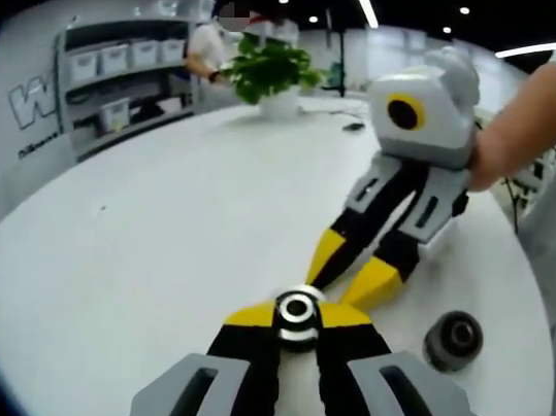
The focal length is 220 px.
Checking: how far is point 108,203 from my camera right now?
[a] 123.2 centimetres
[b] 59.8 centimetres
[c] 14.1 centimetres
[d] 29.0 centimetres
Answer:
d
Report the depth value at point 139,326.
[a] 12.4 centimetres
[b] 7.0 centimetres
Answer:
a
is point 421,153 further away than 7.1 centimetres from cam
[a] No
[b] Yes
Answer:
b
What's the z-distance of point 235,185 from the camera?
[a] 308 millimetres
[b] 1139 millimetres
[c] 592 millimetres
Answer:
a
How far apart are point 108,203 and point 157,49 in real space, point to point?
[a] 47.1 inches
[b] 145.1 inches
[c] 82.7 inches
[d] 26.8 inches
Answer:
c
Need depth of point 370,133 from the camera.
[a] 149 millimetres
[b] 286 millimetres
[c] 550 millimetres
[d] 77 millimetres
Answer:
c
